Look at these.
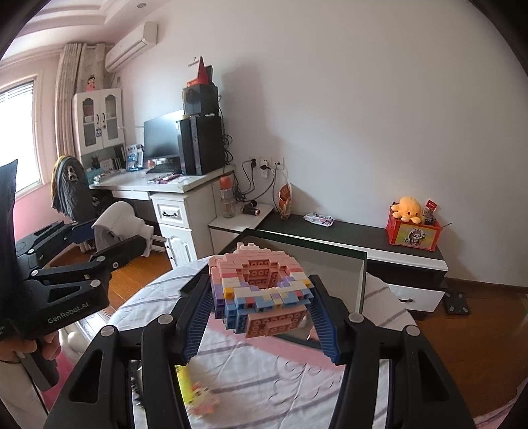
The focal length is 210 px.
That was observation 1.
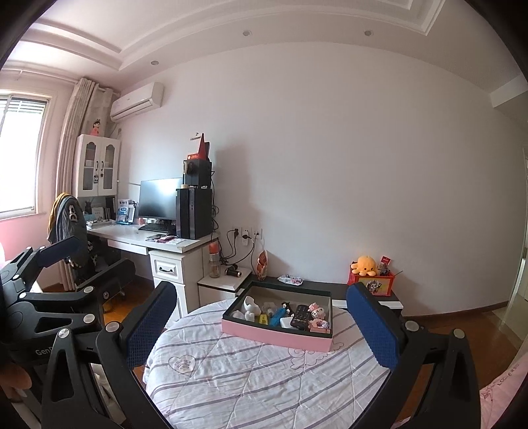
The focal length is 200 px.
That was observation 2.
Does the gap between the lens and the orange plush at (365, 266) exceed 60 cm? yes
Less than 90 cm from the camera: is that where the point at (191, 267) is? no
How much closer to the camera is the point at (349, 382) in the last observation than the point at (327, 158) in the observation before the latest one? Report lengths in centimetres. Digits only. 90.9
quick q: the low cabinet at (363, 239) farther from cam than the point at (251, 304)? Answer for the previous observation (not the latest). yes
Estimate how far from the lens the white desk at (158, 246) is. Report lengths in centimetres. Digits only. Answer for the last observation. 124.4
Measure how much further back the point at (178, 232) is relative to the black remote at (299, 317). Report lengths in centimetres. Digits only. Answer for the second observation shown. 89.9
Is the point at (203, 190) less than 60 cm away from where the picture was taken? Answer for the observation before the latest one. no
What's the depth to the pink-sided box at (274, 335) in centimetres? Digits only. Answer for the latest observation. 44.0
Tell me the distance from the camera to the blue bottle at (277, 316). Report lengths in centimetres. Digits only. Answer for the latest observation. 55.1
